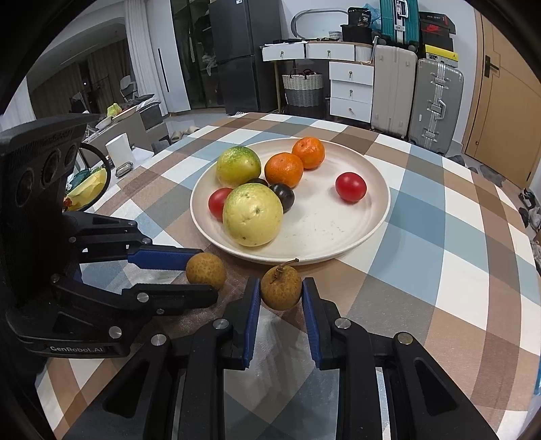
**As seen in the photo, which lies farther from the camera: the spot at (170,347) or the spot at (417,152)?**
spot at (417,152)

**I want to know how far the spot at (266,321) is from the camera. (Unit: cm) Just the number.**
14.0

**Is the spot at (239,152) nearer to the camera than the spot at (176,95), or the other way round?**
spot at (239,152)

